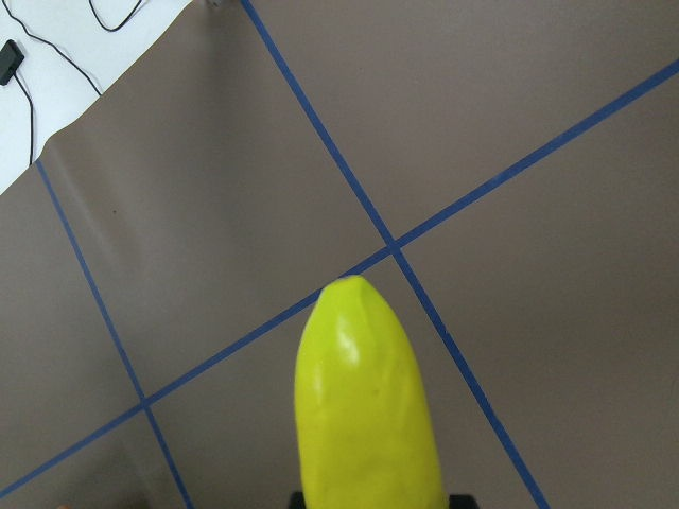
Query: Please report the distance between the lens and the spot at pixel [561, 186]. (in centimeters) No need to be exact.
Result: 46 cm
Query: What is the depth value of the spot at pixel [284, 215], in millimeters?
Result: 570 mm
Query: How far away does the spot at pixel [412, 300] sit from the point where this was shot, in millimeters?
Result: 513 mm
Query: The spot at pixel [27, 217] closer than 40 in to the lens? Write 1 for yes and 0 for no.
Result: 1
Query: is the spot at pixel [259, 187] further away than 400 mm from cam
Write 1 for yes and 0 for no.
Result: 1
